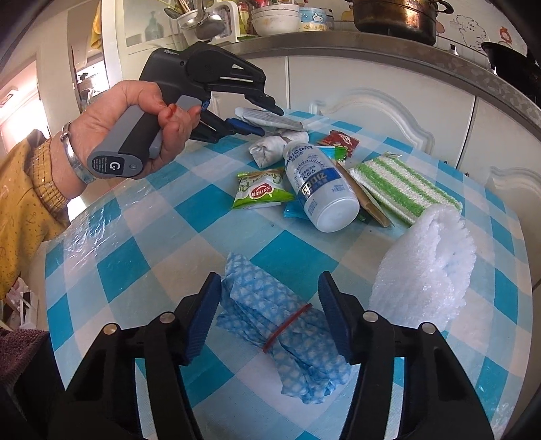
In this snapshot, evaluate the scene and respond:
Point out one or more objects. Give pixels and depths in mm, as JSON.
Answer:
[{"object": "tablecloth", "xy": [142, 244], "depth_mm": 179}, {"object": "blue cloth roll", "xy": [259, 293], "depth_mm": 122}]

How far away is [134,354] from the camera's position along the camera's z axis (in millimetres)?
56

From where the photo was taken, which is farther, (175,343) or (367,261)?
(367,261)

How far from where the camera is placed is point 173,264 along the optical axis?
6.38 inches

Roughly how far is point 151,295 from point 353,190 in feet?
0.599

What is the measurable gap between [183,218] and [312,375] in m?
0.181

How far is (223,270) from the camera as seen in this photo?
6.18 inches

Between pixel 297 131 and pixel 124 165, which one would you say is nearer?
pixel 124 165

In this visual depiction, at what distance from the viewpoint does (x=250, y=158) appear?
0.919 ft

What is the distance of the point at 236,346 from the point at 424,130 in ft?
1.435

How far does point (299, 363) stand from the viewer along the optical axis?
96 millimetres

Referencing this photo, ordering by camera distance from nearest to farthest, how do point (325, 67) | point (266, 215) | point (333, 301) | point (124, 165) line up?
1. point (333, 301)
2. point (124, 165)
3. point (266, 215)
4. point (325, 67)

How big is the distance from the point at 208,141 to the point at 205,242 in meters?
0.154

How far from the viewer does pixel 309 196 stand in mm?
149

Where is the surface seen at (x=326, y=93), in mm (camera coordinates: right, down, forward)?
(119, -287, 382)

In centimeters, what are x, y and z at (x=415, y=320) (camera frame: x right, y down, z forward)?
(6.9, 4.7, 7.5)

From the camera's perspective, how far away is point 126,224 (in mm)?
200

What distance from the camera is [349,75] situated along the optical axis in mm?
322
